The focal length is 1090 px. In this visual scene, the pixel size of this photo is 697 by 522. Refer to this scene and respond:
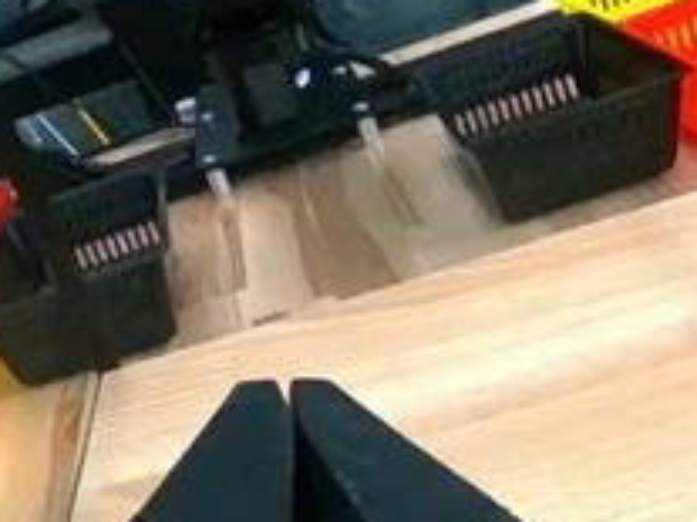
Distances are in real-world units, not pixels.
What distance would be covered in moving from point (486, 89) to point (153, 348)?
0.267 meters

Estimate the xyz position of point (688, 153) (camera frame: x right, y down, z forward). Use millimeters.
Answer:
(168, -55, 578)

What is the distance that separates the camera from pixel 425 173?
2.161 feet

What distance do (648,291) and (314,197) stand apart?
0.313 m

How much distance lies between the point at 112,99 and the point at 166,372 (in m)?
0.757

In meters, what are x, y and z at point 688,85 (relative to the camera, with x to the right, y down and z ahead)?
(0.165, -0.087, 0.569)

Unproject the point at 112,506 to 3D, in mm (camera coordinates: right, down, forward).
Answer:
(-79, 82, 359)

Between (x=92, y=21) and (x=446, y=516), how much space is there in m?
1.125

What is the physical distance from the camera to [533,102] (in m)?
0.683

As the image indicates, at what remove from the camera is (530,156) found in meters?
0.534

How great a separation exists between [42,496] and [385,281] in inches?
7.76

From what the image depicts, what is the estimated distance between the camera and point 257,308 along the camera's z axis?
1.857 ft

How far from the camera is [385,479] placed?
83 millimetres

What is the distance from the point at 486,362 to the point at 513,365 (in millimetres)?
10

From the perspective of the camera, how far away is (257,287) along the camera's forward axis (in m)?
0.586

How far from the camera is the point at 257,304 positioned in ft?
1.870

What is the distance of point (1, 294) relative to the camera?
568 millimetres

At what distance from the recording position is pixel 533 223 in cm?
55.4
